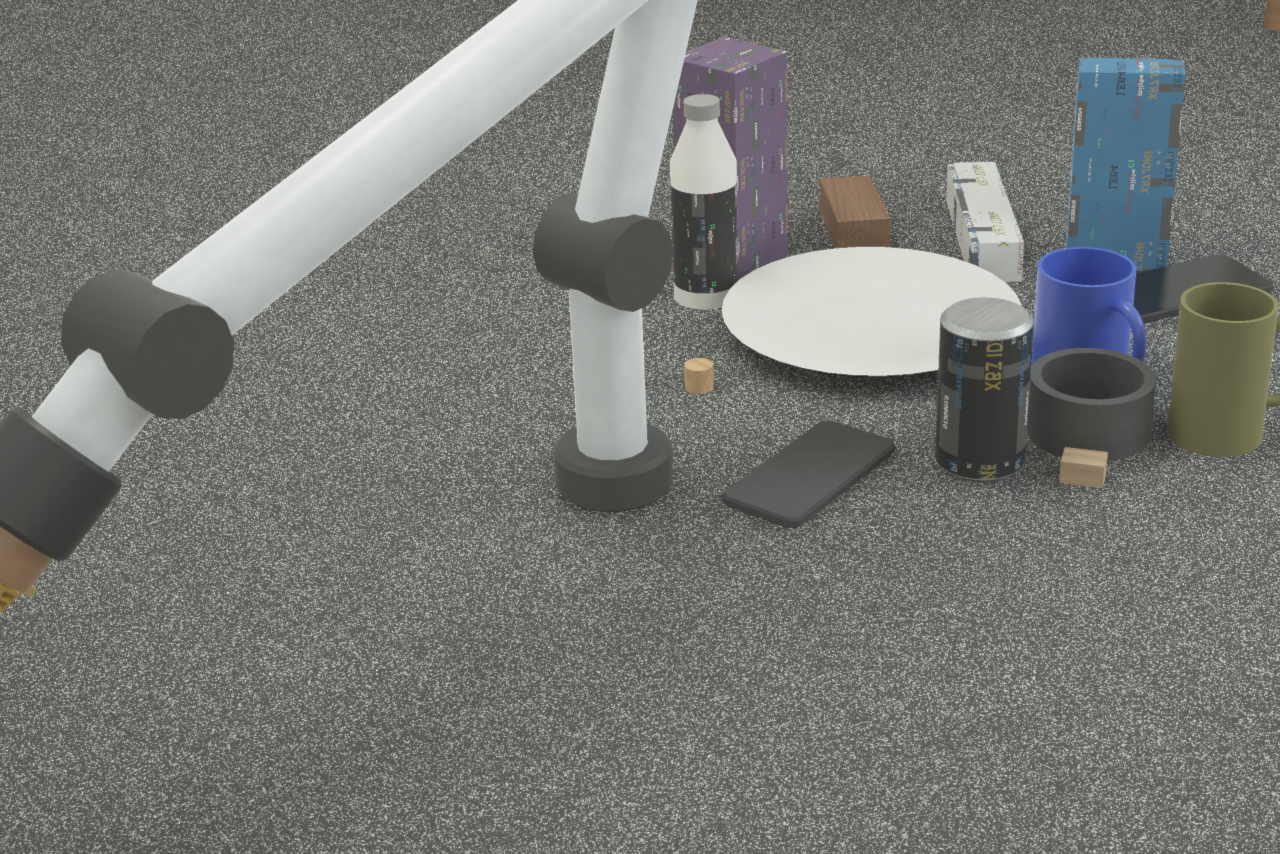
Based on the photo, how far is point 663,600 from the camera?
1366 millimetres

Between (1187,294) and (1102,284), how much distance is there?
13.2 cm

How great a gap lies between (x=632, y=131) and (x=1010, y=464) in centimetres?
37.3

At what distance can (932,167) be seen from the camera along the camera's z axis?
203.1 cm

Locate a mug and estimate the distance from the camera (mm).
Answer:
[1086, 303], 1563 mm

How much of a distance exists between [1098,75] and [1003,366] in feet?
1.31

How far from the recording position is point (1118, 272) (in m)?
1.61

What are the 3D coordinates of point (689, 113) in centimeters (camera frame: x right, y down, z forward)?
(4.1, -26.1, 169.5)

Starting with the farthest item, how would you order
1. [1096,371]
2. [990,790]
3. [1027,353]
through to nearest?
[1096,371], [1027,353], [990,790]

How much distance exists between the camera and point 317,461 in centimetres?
155.2

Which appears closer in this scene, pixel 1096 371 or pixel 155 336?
pixel 155 336

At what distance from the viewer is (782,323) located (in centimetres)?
172.1

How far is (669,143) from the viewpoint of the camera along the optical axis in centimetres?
211.7

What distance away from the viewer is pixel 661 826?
116.3 centimetres

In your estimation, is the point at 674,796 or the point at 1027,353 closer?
the point at 674,796

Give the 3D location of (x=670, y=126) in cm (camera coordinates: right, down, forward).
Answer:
(3.2, -31.9, 216.1)

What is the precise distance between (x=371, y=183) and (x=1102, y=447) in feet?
1.99

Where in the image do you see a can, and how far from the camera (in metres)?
(983, 388), 1.446 metres

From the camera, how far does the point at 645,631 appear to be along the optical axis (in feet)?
4.38
